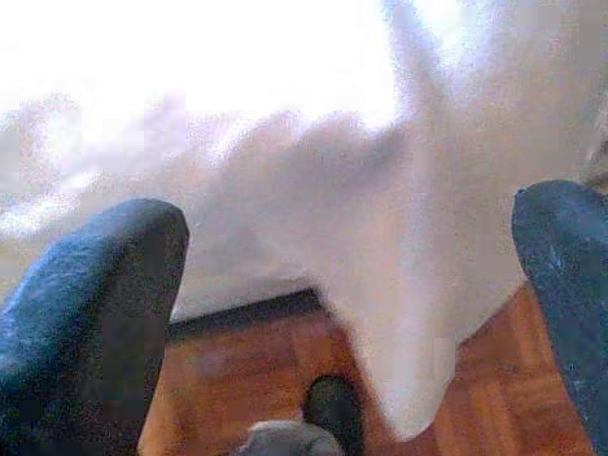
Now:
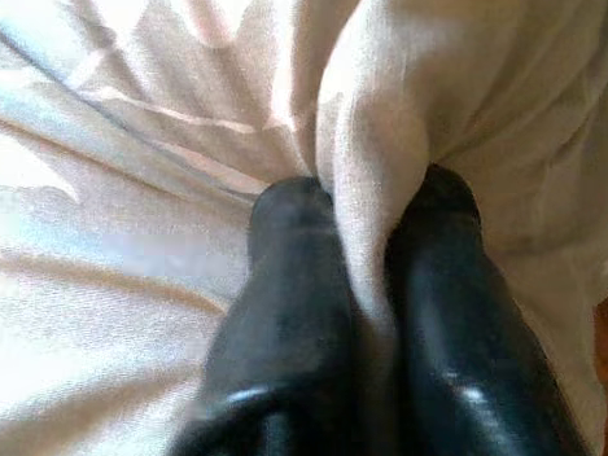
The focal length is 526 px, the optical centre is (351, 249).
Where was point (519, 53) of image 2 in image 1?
out of view
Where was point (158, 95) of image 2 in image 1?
out of view
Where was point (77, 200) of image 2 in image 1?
out of view
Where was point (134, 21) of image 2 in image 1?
out of view
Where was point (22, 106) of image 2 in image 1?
out of view
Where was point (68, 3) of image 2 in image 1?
out of view
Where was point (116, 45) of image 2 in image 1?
out of view
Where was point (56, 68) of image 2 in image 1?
out of view
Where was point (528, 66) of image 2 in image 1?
out of view
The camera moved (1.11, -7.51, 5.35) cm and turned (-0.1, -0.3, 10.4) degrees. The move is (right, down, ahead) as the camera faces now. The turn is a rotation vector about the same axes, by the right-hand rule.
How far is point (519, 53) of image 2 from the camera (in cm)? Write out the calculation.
Match in image 1: out of view, so can't triangulate
Depth by eye ≈ 8.3 cm
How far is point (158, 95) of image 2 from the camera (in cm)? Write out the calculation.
Match in image 1: out of view, so can't triangulate
Depth by eye ≈ 9.2 cm
